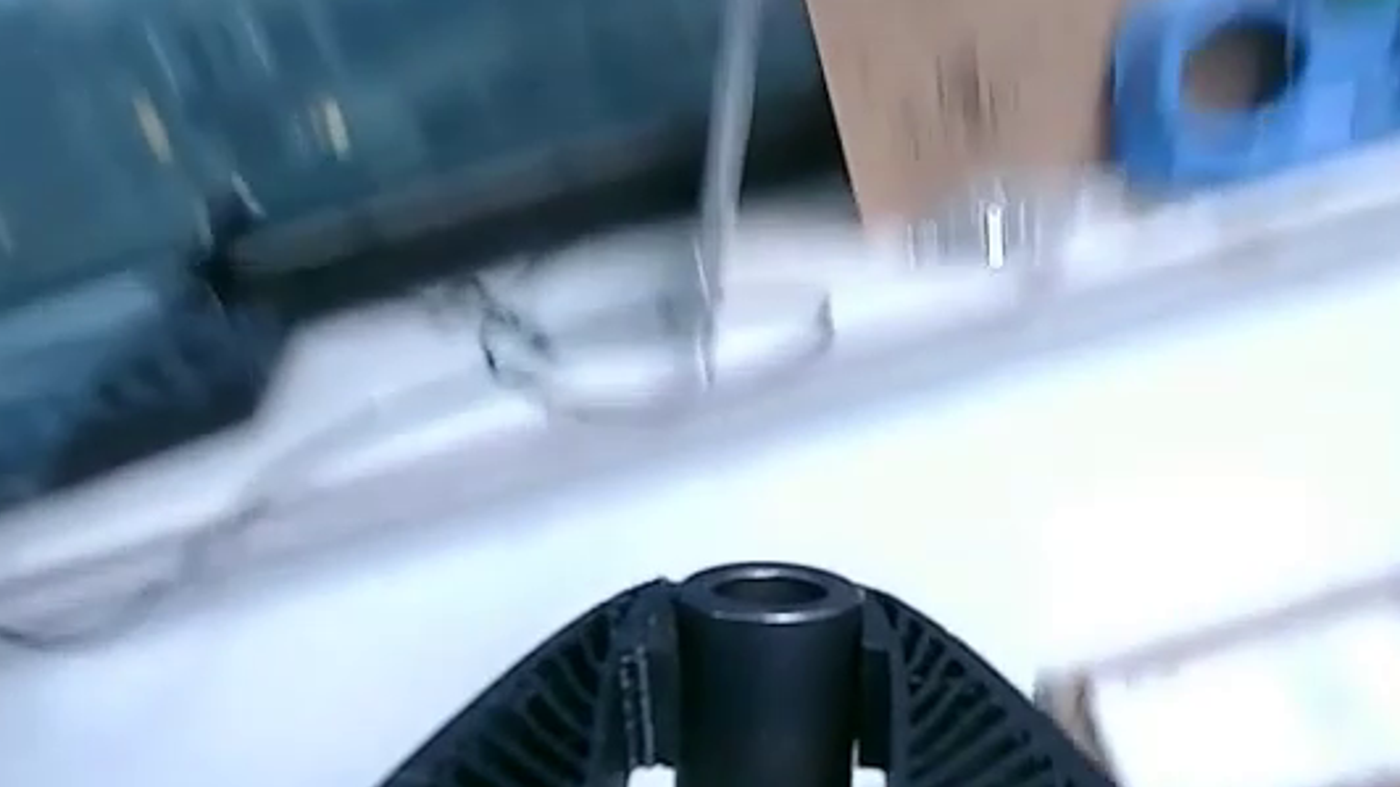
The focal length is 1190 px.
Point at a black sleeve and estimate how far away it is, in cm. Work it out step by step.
Location: (761, 764)
Opposite edges: (677, 758), (853, 758)
Apparent size = 853 - 677 = 176 px
Physical size ~ 1.9 cm
Distance from the camera = focal length * physical size / apparent size = 1190 * 1.9 / 176 = 12.8 cm
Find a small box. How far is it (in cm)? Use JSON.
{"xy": [1301, 725], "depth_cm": 53.2}
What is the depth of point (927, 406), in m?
0.599
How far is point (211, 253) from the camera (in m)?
0.893
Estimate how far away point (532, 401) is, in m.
0.652
